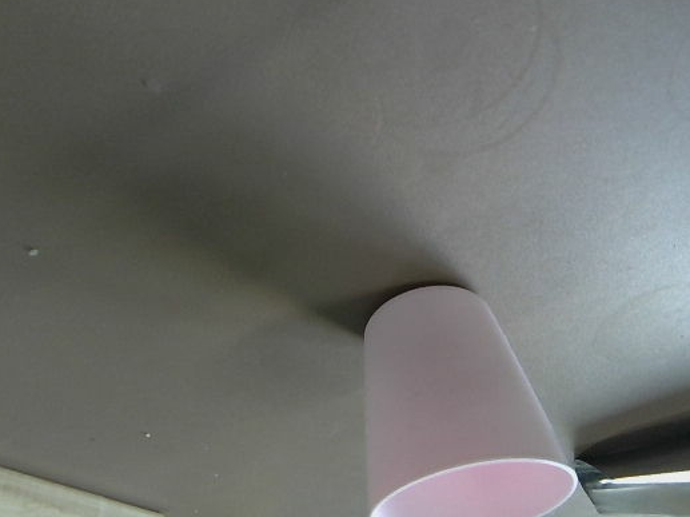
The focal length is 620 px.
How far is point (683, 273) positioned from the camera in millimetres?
277

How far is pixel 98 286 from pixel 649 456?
0.35 m

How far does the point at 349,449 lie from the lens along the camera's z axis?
369 mm

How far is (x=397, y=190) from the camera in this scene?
21.9cm

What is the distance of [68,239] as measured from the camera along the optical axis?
0.712 feet

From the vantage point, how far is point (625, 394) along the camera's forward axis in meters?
0.36

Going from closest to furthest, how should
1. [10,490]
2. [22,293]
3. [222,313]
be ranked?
[22,293]
[222,313]
[10,490]

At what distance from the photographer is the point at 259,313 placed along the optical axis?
26.2 centimetres

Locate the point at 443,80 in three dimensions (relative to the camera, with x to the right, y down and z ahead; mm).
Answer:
(30, -54, 187)

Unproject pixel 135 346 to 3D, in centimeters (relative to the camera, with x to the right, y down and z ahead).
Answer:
(-9.0, 3.8, 26.8)

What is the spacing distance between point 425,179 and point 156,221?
0.10 meters

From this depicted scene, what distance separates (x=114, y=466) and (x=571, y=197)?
0.28 m

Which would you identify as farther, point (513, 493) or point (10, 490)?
point (10, 490)

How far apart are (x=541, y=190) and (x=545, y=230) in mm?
23

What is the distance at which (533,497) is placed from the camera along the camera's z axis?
0.25m

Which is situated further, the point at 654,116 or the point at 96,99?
the point at 654,116

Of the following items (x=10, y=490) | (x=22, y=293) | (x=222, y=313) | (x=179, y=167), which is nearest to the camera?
(x=179, y=167)

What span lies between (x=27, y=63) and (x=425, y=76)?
0.11 metres

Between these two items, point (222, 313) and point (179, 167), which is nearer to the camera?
point (179, 167)

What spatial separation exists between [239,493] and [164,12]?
1.052 ft

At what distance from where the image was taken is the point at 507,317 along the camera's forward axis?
28.6 cm

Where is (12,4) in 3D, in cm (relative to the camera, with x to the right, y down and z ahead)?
(-8.4, -6.4, 15.6)

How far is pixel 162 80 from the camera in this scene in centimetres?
17.6
